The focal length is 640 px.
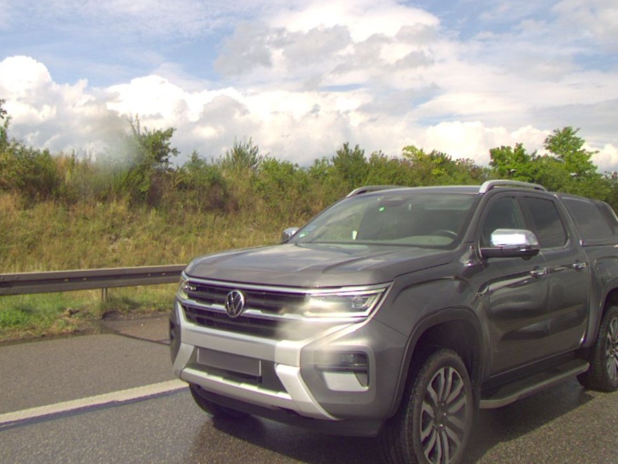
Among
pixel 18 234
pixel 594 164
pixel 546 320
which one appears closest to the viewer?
pixel 546 320

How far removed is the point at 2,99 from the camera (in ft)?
63.1

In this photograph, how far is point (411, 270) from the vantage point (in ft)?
12.9

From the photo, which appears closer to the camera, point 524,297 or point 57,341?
point 524,297

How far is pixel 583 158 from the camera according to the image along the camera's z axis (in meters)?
55.1

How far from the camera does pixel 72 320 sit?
29.7 ft

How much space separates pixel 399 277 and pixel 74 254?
13.7 meters

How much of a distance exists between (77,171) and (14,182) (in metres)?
2.19

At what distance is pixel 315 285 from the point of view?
3636 mm

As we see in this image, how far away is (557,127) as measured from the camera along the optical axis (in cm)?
5678

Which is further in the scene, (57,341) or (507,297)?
(57,341)

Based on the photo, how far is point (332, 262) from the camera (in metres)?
3.74

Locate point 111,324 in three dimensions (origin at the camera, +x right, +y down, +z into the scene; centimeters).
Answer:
(-289, 132, 917)

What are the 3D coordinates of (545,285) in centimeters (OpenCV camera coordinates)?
(170, 38, 521)

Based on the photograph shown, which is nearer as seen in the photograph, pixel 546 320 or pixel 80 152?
pixel 546 320

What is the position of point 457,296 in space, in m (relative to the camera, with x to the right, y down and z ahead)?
(0.85, 0.36, 4.05)

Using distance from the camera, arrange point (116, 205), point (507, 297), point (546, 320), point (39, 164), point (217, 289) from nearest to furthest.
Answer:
1. point (217, 289)
2. point (507, 297)
3. point (546, 320)
4. point (39, 164)
5. point (116, 205)

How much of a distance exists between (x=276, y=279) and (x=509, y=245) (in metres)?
1.69

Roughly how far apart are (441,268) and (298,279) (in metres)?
0.88

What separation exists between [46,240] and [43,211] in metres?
1.64

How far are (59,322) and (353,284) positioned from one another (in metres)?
6.30

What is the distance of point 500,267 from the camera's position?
470 centimetres

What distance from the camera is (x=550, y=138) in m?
57.7
